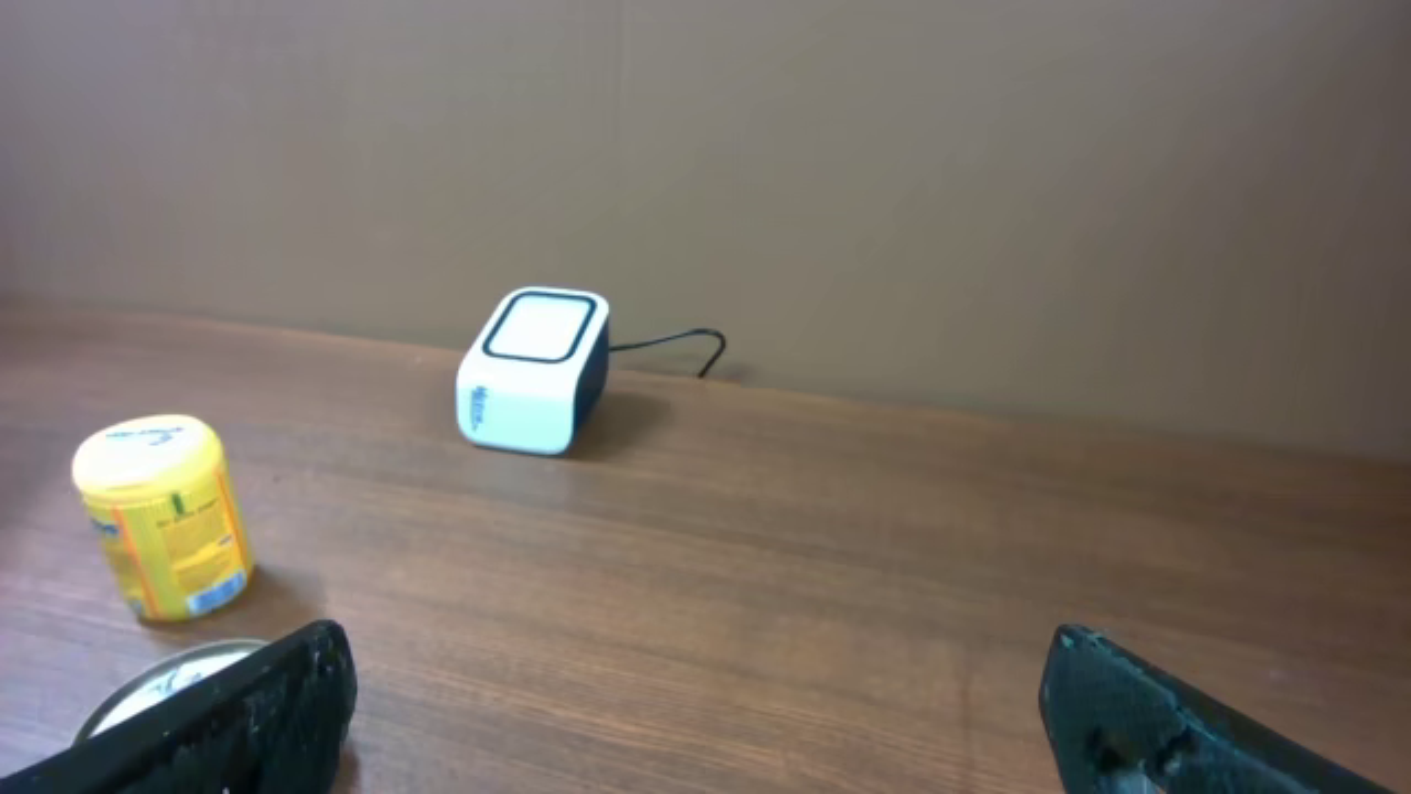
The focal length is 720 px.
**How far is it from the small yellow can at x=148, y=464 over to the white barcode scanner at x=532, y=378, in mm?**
~228 millimeters

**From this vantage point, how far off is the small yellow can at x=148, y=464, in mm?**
~328 millimeters

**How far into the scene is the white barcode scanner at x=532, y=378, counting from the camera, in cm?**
~50.5 centimeters

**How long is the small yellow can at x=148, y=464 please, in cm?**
~10.1 centimeters

